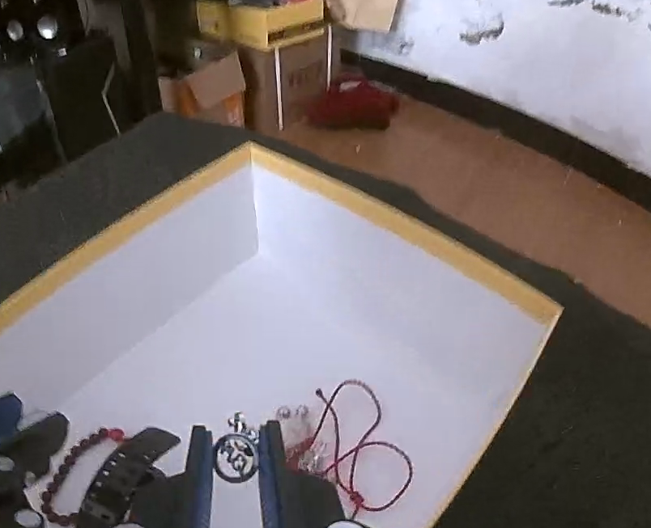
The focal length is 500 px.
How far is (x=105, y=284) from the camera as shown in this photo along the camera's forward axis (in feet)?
0.99

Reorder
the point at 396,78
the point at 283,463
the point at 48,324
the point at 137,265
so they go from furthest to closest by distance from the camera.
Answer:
the point at 396,78, the point at 137,265, the point at 48,324, the point at 283,463

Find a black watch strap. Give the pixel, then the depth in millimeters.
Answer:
(125, 470), 227 millimeters

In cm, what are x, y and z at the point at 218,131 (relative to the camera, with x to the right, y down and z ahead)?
(-12.8, -16.6, 59.0)

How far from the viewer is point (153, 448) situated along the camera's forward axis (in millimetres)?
249

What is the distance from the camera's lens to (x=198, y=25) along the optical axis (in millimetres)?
1319

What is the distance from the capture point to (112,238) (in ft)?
0.95

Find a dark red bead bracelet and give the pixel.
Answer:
[77, 470]

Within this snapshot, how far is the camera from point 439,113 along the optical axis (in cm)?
160.1

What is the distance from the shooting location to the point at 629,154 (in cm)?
129.2

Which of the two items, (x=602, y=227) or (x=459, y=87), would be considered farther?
(x=459, y=87)

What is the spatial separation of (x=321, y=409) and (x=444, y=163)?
1.18 meters

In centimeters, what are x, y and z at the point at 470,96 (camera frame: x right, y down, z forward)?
(49.0, -55.1, 152.4)

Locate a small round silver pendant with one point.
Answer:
(235, 458)

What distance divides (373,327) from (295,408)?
0.295 ft

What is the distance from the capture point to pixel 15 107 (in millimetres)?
980

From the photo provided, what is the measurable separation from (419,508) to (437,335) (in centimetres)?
11.5

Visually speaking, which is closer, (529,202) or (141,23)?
(141,23)

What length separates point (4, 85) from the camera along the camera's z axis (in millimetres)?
937

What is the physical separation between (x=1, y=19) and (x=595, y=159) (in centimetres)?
165.3
